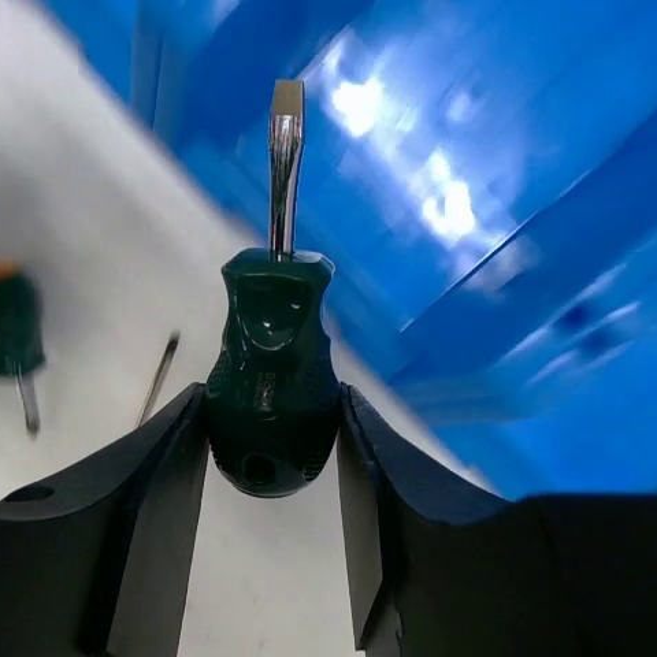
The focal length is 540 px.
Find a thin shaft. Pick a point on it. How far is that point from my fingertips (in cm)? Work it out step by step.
Where the fingertips would meet: at (274, 396), depth ≈ 14.9 cm
Thin shaft: at (286, 112), depth ≈ 11.5 cm
Ahead = object depth - fingertip depth = 11.5 - 14.9 = -3.4 cm
Right of the fingertips ≈ 0.4 cm
Down from the fingertips ≈ -6.5 cm
Total distance = √(ahead² + right² + down²) = √((-3.4)² + 0.4² + (-6.5)²) = 7.3 cm
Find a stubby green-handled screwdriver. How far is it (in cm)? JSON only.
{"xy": [3, 307], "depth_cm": 26.3}
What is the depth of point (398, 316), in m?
0.268
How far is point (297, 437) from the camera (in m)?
0.123
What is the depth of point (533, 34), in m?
0.236
